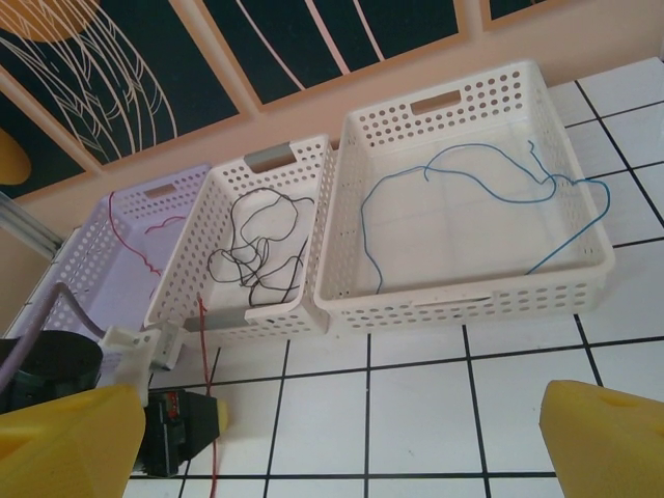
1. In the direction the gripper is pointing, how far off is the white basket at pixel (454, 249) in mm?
About 355 mm.
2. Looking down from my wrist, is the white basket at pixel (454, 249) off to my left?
No.
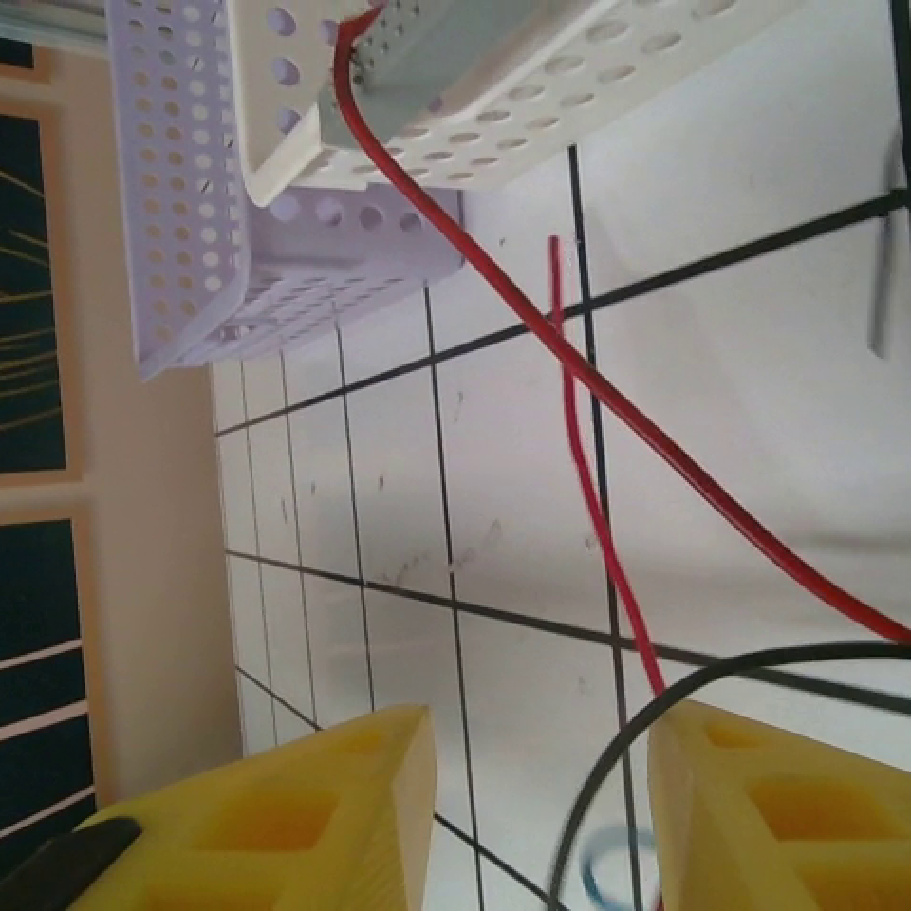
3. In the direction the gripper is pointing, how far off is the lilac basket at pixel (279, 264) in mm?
About 167 mm.
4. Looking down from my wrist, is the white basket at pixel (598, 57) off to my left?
No.
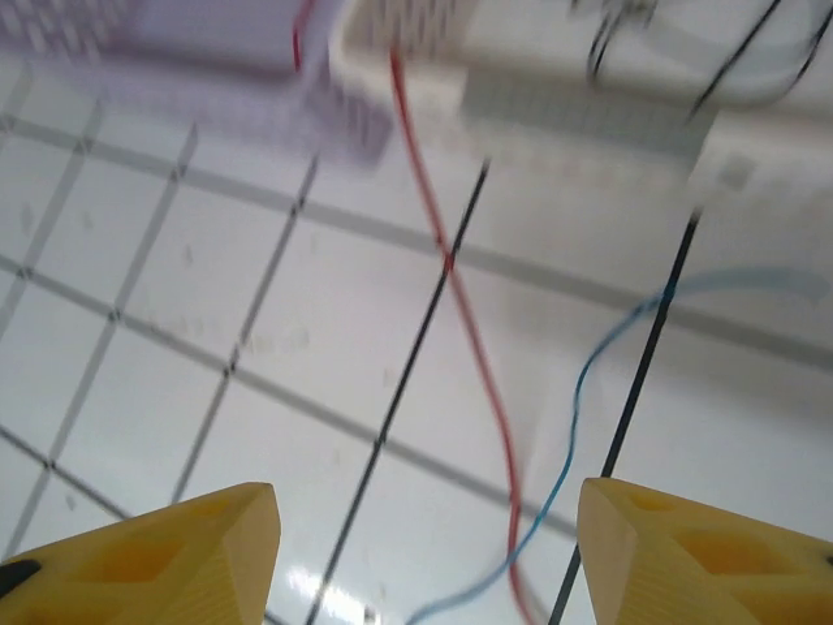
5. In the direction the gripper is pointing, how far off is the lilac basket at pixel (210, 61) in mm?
About 314 mm.
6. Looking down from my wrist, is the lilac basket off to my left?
Yes.
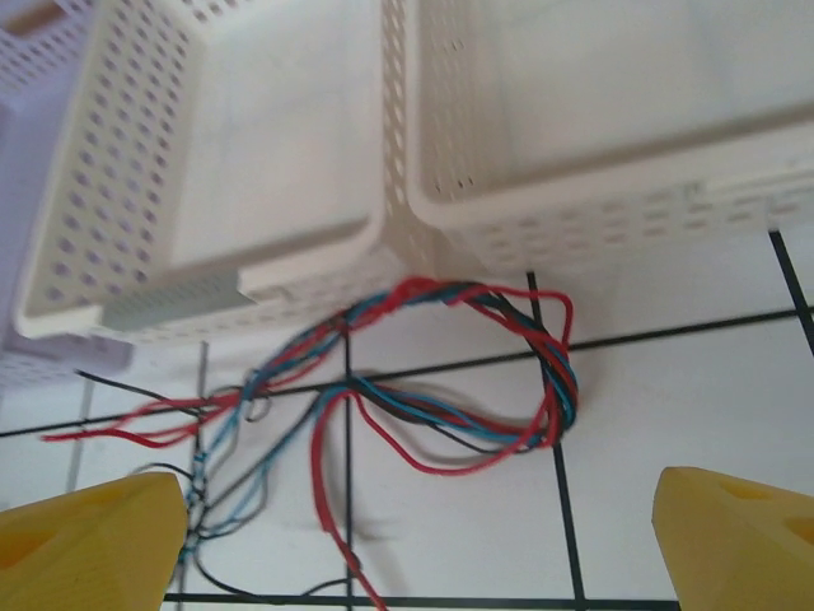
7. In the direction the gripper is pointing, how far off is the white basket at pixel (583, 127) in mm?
About 200 mm.
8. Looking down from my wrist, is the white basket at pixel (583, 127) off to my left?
No.
